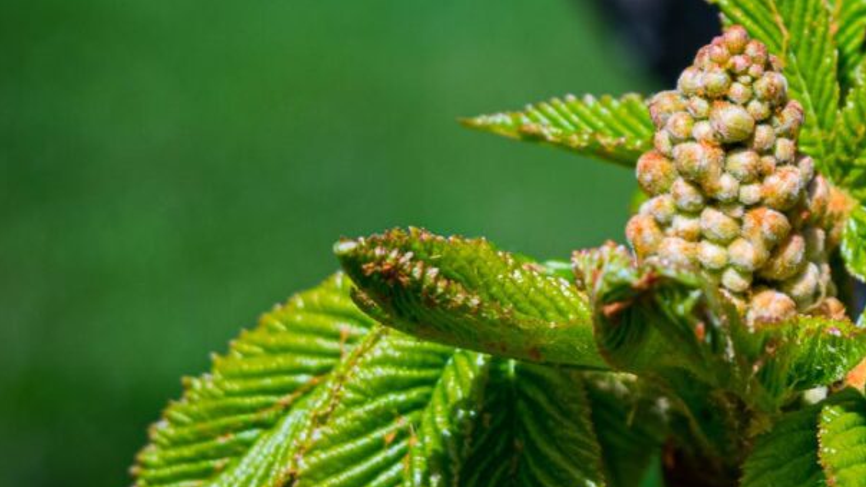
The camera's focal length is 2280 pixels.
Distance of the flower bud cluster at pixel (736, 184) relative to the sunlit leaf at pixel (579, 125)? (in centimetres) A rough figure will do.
3cm
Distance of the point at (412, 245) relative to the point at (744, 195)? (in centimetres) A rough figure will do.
4cm
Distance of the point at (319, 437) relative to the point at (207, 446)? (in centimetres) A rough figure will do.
2cm
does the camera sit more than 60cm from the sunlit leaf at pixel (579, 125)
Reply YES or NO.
NO
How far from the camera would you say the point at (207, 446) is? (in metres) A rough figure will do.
0.27m
